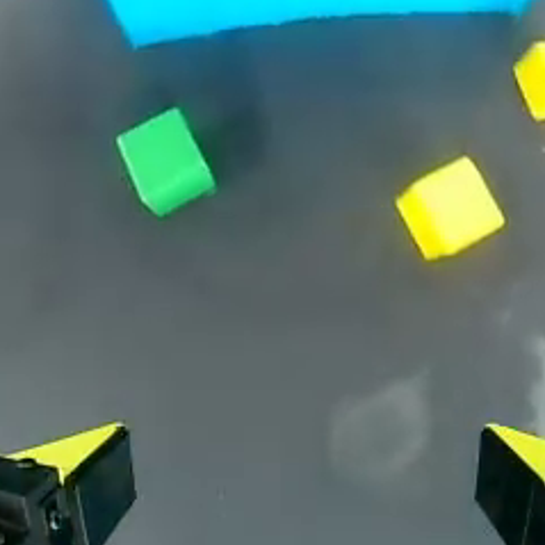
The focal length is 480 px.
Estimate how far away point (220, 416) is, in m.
0.196
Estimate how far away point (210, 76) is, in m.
0.215
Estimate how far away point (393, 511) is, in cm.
19.4
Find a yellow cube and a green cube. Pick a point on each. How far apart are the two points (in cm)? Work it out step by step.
Yellow cube: at (448, 210), depth ≈ 18.6 cm
Green cube: at (167, 172), depth ≈ 18.3 cm
Difference in the image plane ≈ 11.2 cm
Depth difference = 18.6 − 18.3 = 0.3 cm
Straight-line distance = √(difference in the image plane² + depth difference²) = √(11.2² + 0.3²) = 11.2 cm
